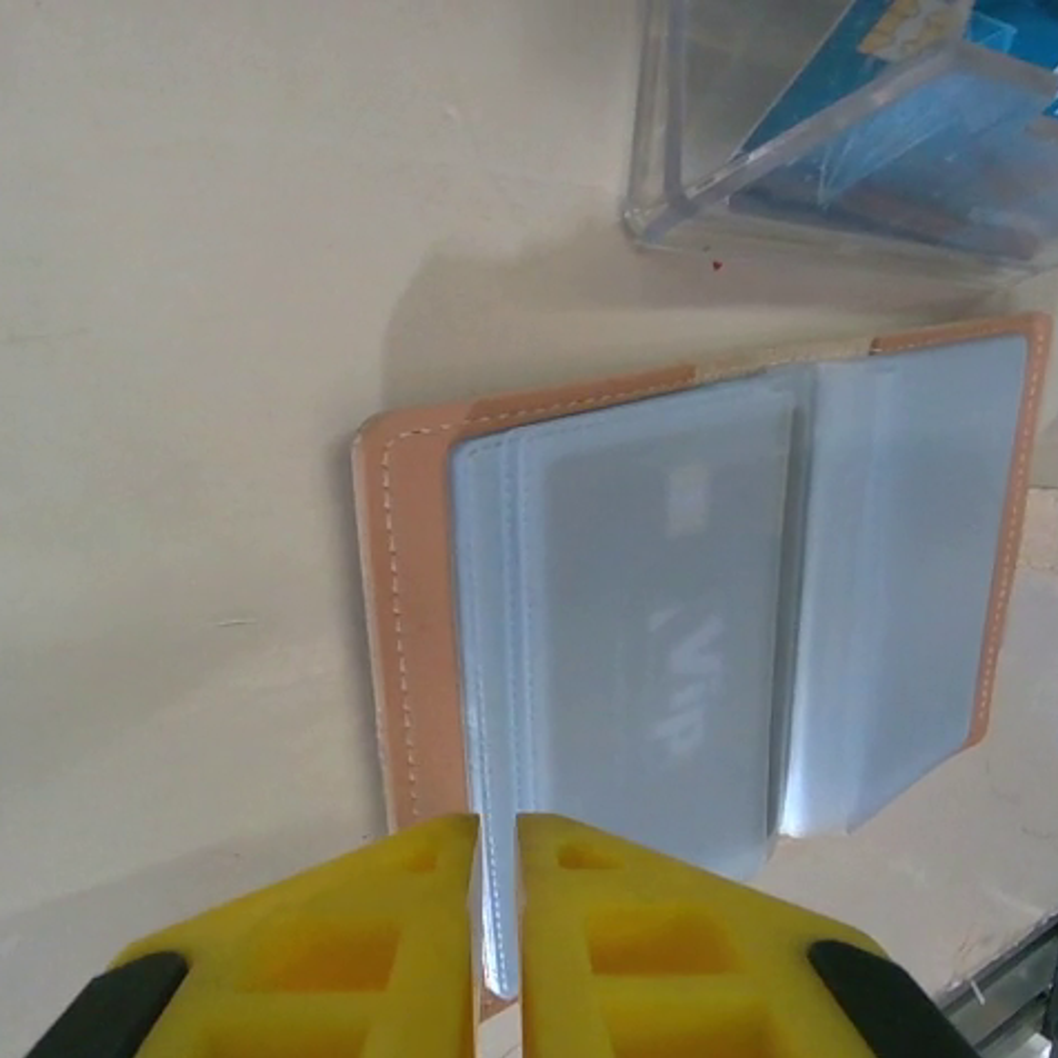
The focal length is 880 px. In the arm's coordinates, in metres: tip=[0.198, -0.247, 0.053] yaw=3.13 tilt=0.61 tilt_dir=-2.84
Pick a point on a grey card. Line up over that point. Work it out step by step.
Grey card: pixel (661, 603)
Spot straight below the gripper: (350, 721)
Offset right in the image ≈ 0.048 m
Offset up in the image ≈ 0.011 m
Image right, in the arm's axes = (cos(yaw), sin(yaw)) = (cos(3.13), sin(3.13)) = (-1.000, 0.012)
Image up, in the arm's axes = (-sin(yaw), cos(yaw)) = (-0.012, -1.000)
Move = offset right * image right + offset up * image up = 0.048 * (-1.000, 0.012) + 0.011 * (-0.012, -1.000) = (-0.048, -0.010) m
New position = tip + move = (0.198, -0.247) + (-0.048, -0.010) = (0.150, -0.257) m
Length of the move = sqrt((-0.048)^2 + (-0.010)^2) = 0.049 m
Already lined up (within 0.02 m)? 0.049 >= 0.02, so no
